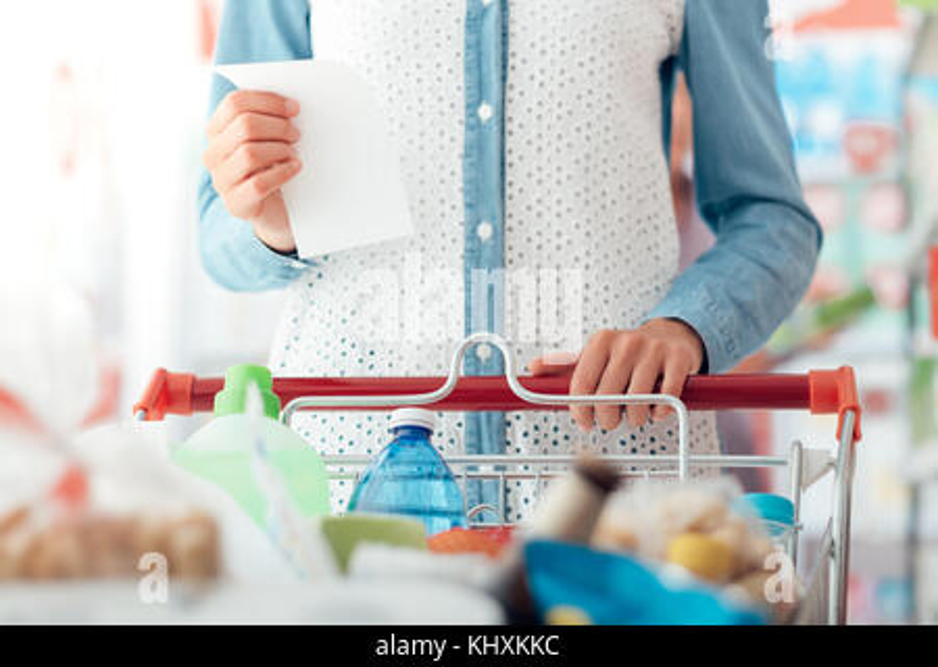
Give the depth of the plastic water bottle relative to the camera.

Somewhere near 3.9 ft.

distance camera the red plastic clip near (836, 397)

Roughly 4.1 ft from the viewpoint.

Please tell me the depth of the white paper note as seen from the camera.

Close to 4.5 ft.

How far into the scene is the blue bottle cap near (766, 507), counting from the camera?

I'd say 3.9 ft.

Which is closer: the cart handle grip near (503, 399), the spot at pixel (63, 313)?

The spot at pixel (63, 313), I think.

